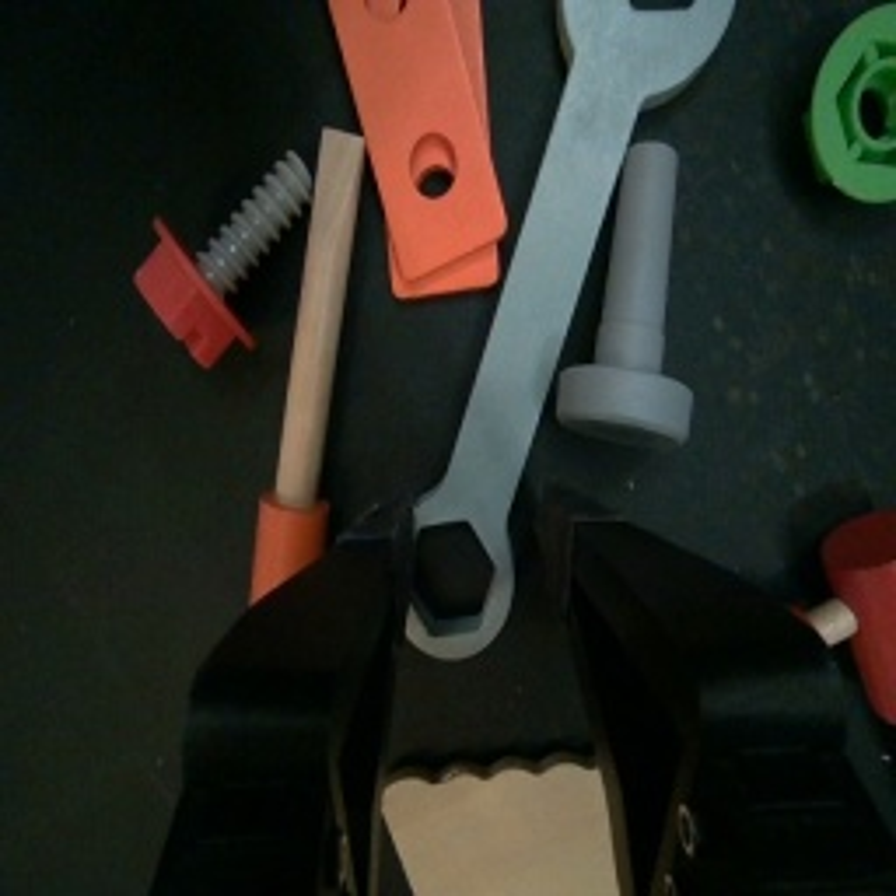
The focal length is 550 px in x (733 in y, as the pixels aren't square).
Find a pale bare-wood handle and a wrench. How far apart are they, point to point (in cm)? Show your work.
Pale bare-wood handle: pixel (341, 166), depth ≈ 14.3 cm
Wrench: pixel (624, 61), depth ≈ 13.8 cm
Gap in the image plane ≈ 7.5 cm
Depth gap = 14.3 - 13.8 = 0.5 cm
Total distance = √(gap in the image plane² + depth gap²) = √(7.5² + 0.5²) = 7.5 cm
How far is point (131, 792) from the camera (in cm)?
18.0
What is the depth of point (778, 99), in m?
0.146
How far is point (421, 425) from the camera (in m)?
0.161
